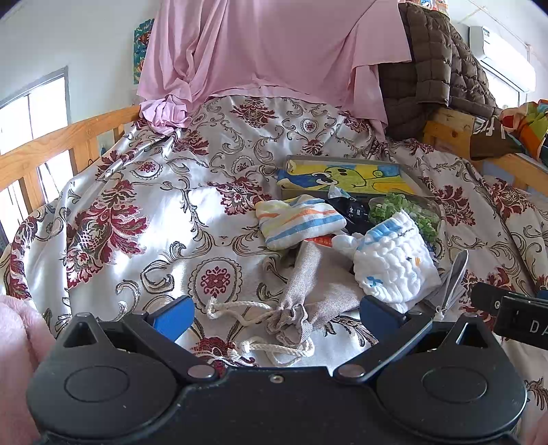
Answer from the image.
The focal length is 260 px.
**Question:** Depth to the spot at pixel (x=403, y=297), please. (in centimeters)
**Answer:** Approximately 26.8 centimeters

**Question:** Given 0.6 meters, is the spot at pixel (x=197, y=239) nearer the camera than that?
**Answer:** Yes

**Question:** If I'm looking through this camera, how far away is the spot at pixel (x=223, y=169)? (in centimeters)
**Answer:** Approximately 67.0 centimeters

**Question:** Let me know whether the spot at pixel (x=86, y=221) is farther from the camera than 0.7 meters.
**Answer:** No

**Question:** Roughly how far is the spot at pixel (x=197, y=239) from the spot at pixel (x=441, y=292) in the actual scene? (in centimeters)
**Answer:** Approximately 36.4 centimeters

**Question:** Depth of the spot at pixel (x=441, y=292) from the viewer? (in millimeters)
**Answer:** Approximately 288 millimeters

